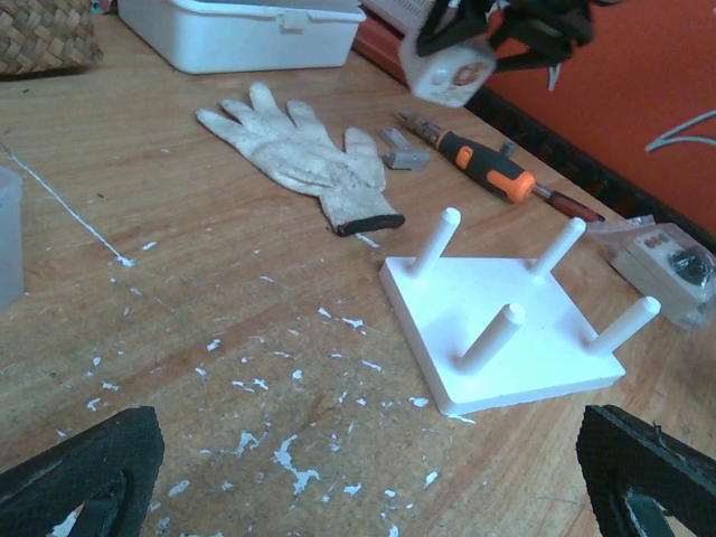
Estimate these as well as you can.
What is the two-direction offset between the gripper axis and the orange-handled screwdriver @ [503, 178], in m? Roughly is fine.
0.14 to the right; 0.04 down
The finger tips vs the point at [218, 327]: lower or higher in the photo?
lower
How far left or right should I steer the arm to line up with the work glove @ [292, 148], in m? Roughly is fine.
0.07 to the left
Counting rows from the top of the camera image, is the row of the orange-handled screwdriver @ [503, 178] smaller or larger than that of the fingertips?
smaller
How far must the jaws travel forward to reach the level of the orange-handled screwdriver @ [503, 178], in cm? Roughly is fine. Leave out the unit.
39
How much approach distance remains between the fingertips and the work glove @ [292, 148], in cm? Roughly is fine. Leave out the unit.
34
